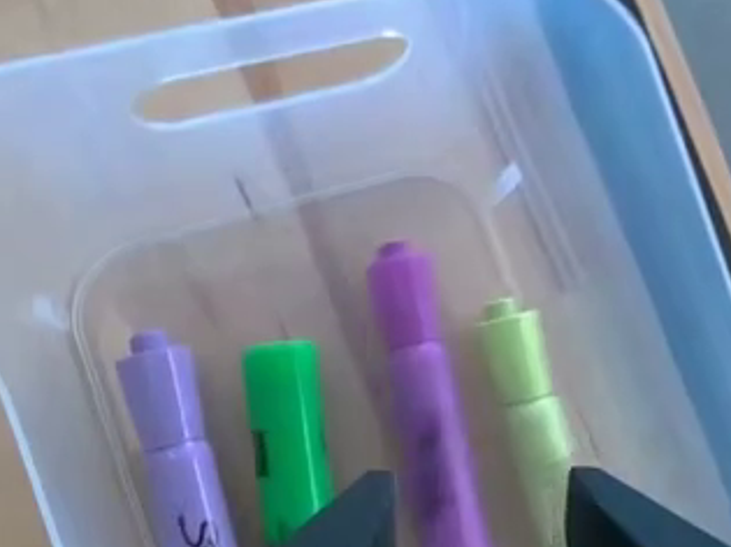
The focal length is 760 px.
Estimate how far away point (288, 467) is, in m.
0.181
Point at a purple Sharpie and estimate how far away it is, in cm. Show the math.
Location: (175, 497)
Edge pixels: (145, 479), (215, 462)
Apparent span = sqrt((215 - 145)^2 + (479 - 462)^2) = 72 px
Real span: about 1.7 cm
Distance from the camera = focal length * real span / apparent span = 760 * 1.7 / 72 = 17.9 cm
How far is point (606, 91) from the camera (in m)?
0.223
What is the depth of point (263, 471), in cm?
18.2
